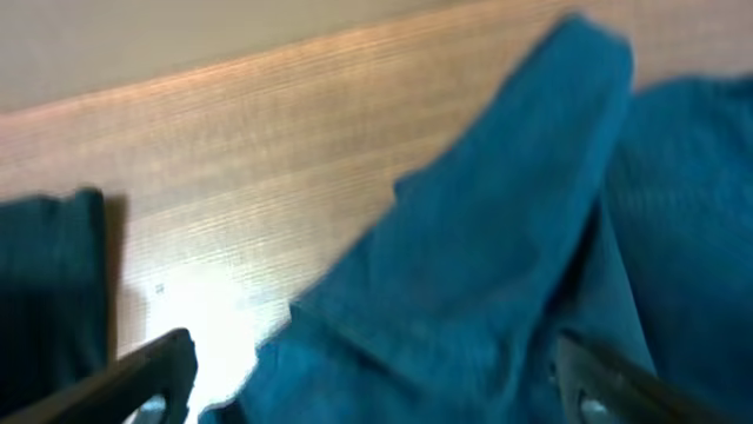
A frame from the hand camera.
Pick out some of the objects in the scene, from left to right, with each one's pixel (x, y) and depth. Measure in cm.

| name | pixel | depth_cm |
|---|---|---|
| dark teal folded cloth | [53, 311] | 20.5 |
| blue cloth | [578, 201] | 20.5 |

